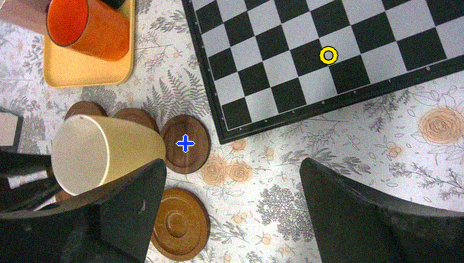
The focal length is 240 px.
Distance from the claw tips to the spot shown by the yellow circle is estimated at 20.0 cm.
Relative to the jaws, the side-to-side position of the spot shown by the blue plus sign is 7.3 cm left.
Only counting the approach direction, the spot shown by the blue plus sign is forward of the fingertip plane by 13.6 cm.
